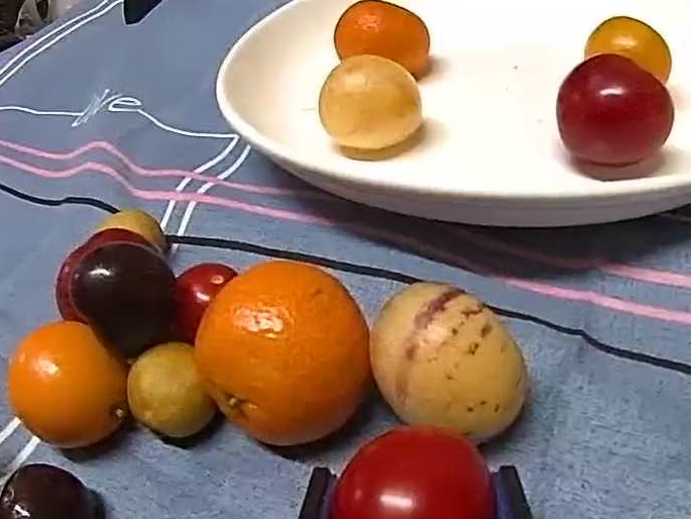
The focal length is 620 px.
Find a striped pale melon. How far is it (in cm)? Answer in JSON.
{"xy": [446, 362], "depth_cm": 13.3}
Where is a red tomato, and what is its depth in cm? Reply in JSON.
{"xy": [413, 514], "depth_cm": 10.3}
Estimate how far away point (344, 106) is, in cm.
21.4
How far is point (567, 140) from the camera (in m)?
0.21
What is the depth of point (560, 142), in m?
0.23
